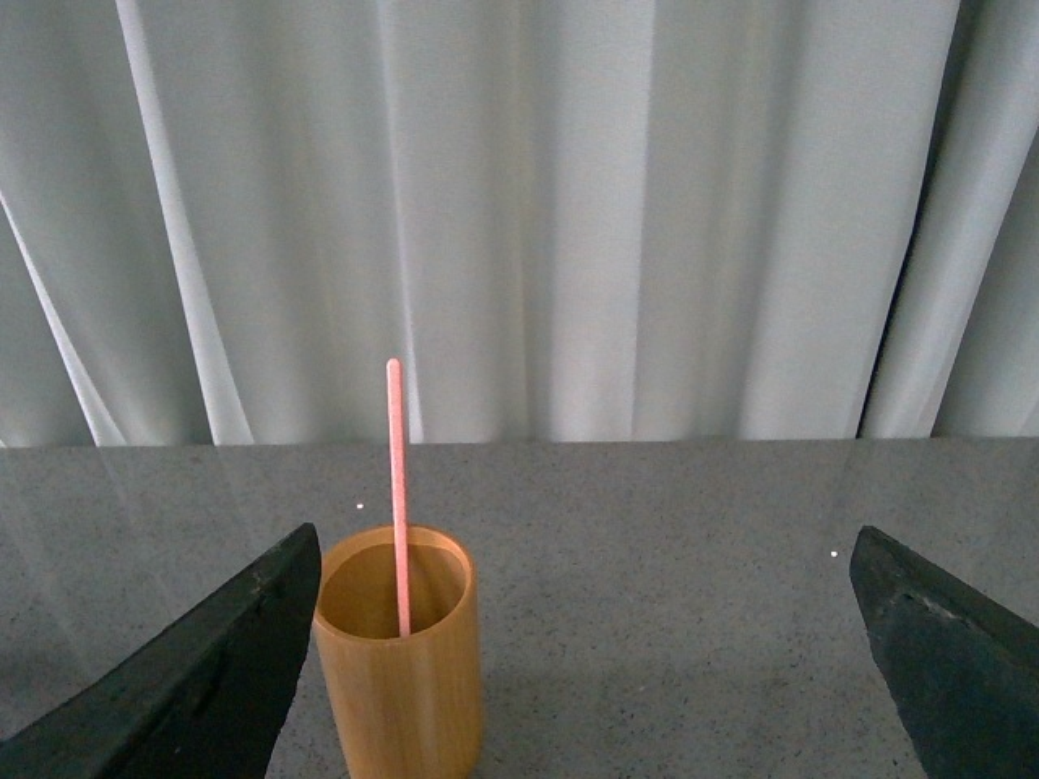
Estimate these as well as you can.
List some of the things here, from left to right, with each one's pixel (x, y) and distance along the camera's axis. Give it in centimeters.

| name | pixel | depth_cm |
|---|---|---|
| gray curtain | [223, 221] | 52.5 |
| pink stick | [393, 367] | 33.1 |
| orange cup | [409, 706] | 29.7 |

